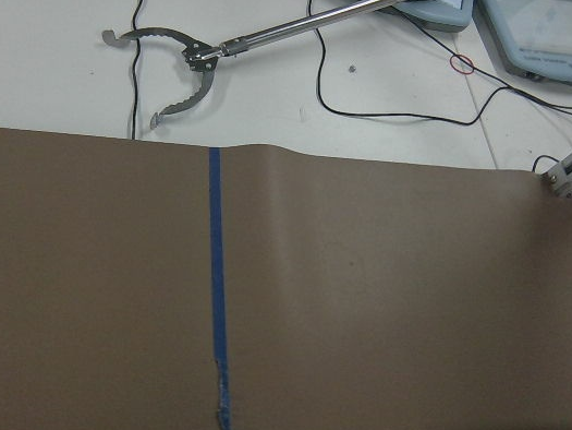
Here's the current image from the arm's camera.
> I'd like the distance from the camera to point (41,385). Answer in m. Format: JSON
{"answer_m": 0.345}
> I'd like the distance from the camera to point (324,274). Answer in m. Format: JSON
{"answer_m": 0.442}
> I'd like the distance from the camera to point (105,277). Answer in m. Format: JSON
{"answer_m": 0.392}
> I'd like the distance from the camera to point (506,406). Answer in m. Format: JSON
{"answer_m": 0.425}
